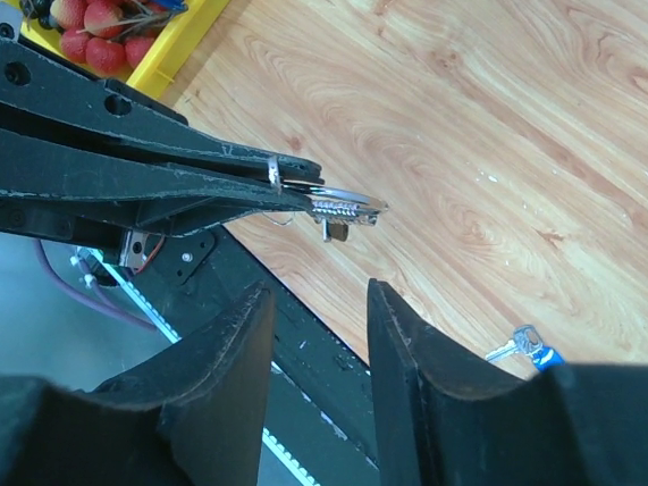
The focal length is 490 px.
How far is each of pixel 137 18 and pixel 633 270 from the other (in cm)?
52.0

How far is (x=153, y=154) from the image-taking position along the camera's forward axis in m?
0.182

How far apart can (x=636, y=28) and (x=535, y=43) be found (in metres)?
0.084

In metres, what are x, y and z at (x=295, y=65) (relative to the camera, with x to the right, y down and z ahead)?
(-0.030, -0.187, 0.507)

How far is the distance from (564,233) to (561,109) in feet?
0.372

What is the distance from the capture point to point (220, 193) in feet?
0.612

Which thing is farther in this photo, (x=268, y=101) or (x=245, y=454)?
(x=268, y=101)

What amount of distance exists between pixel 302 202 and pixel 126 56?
0.401 m

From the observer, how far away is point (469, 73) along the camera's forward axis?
0.463m

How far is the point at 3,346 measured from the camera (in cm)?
58.2

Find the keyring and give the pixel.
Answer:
[346, 197]

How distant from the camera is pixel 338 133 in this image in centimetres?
49.3

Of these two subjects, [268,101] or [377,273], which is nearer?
[377,273]

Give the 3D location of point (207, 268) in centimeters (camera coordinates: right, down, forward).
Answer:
(-12.5, 2.7, 52.0)

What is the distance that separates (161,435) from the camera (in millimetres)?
51

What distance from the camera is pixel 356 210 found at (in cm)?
22.8

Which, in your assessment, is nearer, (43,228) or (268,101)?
(43,228)

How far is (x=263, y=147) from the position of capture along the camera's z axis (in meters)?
0.513
